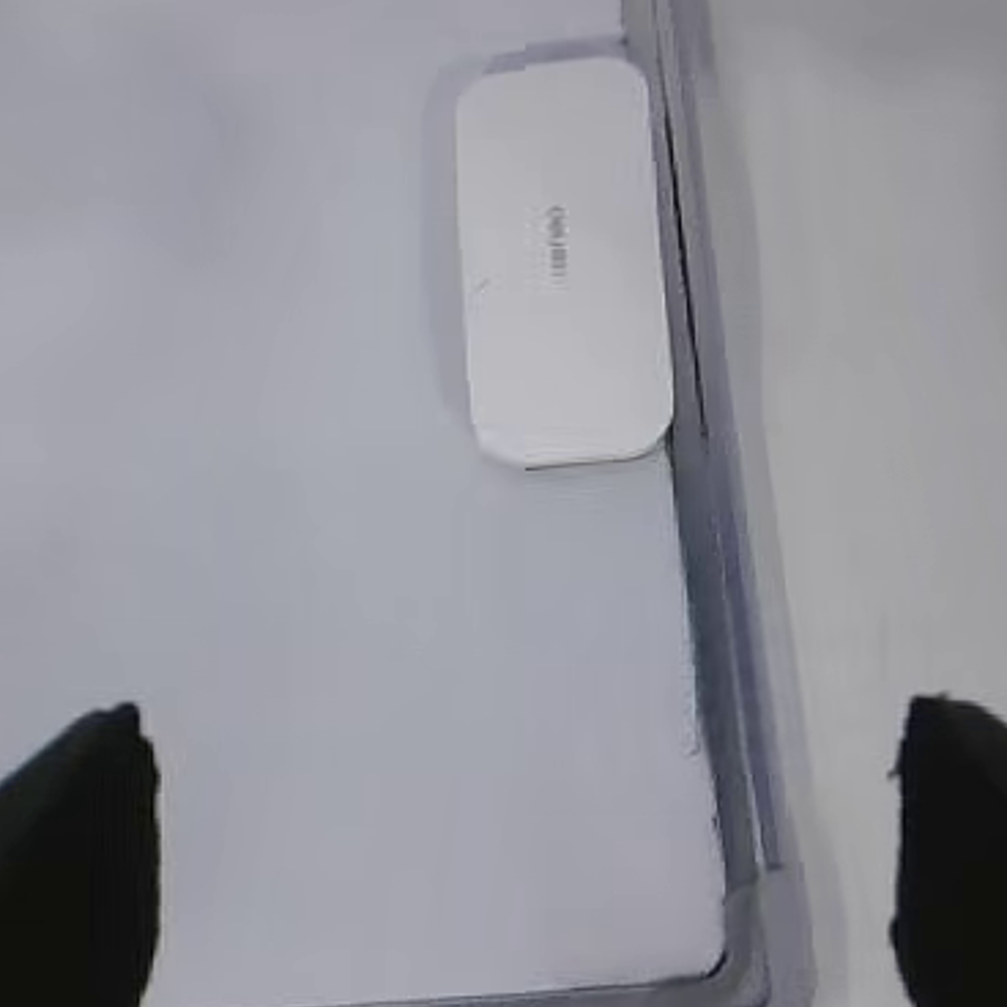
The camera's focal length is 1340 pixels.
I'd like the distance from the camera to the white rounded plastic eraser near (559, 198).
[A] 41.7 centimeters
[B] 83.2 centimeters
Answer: [A]
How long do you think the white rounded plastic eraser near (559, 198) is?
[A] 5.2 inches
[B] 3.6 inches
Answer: [A]
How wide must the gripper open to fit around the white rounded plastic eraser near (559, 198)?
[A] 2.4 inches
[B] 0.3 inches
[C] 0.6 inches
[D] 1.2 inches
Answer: [A]
